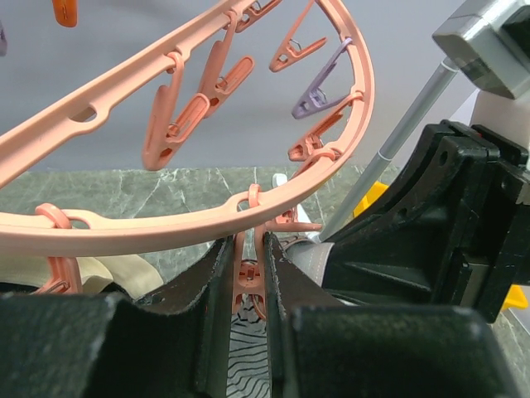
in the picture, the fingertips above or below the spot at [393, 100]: below
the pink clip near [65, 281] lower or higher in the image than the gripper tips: lower
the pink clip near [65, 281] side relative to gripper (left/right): left
